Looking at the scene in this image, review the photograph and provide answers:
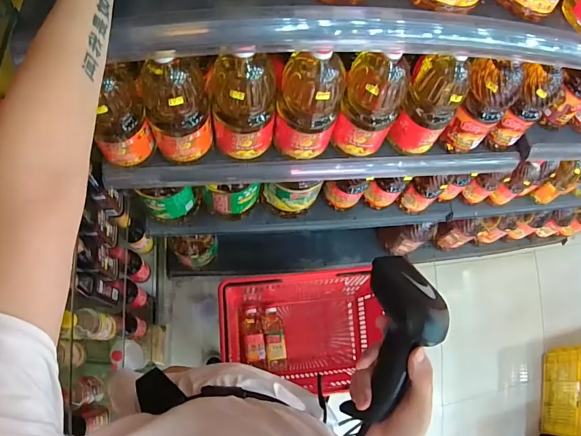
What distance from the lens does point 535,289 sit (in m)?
1.857

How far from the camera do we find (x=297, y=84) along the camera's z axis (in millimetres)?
599

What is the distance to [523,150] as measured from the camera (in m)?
0.847

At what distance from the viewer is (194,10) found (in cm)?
46.2

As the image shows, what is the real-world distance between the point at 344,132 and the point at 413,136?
5.49 inches

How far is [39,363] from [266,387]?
413 millimetres

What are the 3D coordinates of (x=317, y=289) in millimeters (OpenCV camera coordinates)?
(96, 241, 1408)

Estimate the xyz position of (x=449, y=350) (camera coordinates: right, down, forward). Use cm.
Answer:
(73.0, 58.6, 171.8)

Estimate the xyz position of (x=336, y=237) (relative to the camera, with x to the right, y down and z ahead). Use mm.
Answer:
(190, 79, 1712)

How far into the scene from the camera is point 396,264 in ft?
1.306

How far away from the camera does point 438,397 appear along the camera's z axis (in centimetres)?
167.3

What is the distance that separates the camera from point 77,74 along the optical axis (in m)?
0.289

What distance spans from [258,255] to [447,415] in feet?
3.784

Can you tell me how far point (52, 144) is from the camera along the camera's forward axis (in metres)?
0.264

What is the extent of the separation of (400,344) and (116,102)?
51.8cm

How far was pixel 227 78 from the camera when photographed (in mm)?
578
